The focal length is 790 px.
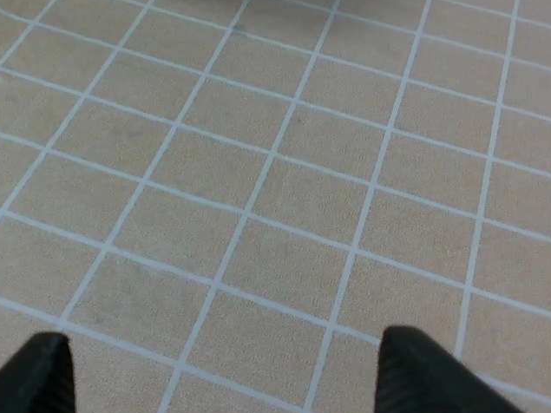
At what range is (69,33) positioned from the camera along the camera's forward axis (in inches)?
15.81

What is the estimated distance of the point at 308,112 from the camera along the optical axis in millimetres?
389

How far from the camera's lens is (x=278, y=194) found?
351 millimetres

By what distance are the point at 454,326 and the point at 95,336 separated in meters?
0.141

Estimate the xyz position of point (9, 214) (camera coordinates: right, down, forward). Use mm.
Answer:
(-112, 4, 323)

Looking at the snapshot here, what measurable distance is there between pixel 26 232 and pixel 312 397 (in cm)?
13.3

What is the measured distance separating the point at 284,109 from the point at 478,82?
107 millimetres

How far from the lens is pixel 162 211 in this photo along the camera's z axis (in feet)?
1.102

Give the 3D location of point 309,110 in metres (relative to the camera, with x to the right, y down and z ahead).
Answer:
(0.017, -0.047, 0.390)

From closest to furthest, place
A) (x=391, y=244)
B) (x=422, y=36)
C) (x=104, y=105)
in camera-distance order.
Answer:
(x=391, y=244) → (x=104, y=105) → (x=422, y=36)

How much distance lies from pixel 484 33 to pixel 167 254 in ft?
0.769

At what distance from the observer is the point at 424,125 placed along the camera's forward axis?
393mm

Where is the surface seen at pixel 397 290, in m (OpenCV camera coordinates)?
(0.049, 0.034, 0.328)

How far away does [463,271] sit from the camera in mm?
340

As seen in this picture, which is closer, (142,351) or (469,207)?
(142,351)

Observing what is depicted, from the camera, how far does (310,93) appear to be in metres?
0.397

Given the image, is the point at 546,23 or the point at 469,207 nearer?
the point at 469,207

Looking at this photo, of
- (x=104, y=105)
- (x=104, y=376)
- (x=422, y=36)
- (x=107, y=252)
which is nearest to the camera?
(x=104, y=376)

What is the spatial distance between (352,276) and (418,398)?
9.04 inches

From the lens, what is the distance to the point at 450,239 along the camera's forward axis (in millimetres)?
350

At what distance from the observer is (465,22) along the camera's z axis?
1.483ft

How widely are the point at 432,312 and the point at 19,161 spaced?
187 mm

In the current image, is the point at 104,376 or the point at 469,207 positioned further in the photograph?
the point at 469,207
